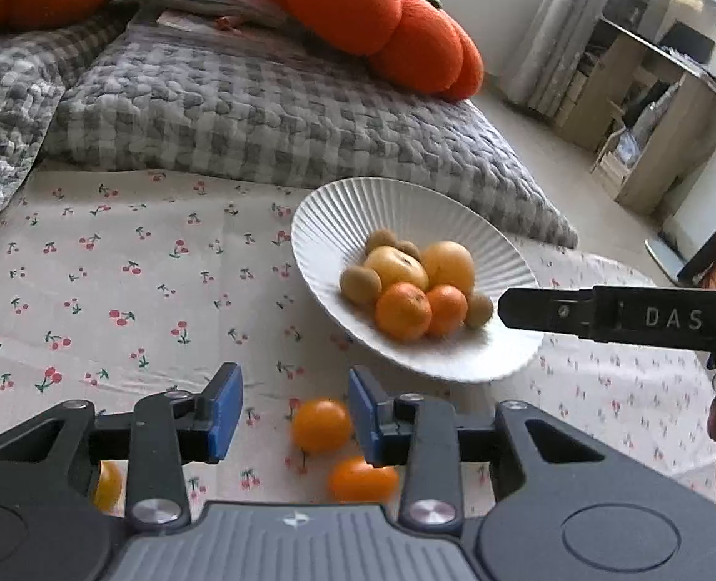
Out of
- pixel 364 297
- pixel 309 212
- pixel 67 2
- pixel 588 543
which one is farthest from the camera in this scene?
pixel 67 2

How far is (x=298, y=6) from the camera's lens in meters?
0.439

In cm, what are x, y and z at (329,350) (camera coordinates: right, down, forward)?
(-1.9, 4.2, 32.0)

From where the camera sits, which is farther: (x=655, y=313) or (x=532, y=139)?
(x=532, y=139)

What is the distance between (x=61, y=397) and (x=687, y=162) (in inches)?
93.56

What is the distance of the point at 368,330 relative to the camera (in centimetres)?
29.7

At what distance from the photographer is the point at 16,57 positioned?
1.028ft

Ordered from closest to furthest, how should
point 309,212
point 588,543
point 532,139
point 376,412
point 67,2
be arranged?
point 588,543
point 376,412
point 309,212
point 67,2
point 532,139

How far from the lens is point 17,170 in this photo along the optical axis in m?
0.285

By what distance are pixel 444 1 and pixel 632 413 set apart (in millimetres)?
2305

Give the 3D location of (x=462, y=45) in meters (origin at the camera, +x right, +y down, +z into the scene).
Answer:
(0.146, -0.315, 0.539)

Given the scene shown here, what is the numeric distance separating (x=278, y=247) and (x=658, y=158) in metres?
2.018

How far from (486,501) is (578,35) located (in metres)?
2.428

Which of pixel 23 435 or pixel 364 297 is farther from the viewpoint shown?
pixel 364 297

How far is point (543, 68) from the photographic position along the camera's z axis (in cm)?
209.0

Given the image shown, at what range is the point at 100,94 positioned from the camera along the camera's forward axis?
1.127 ft

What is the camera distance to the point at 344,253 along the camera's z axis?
1.188 ft

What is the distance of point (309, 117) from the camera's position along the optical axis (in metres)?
0.421

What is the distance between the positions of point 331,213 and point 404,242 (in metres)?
0.064

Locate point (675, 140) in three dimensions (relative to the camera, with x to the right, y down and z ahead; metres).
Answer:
(1.428, -0.623, 1.630)

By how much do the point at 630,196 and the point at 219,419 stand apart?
220.8cm

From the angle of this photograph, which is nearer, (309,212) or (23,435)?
(23,435)

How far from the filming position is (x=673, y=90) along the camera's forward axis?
1.478 meters
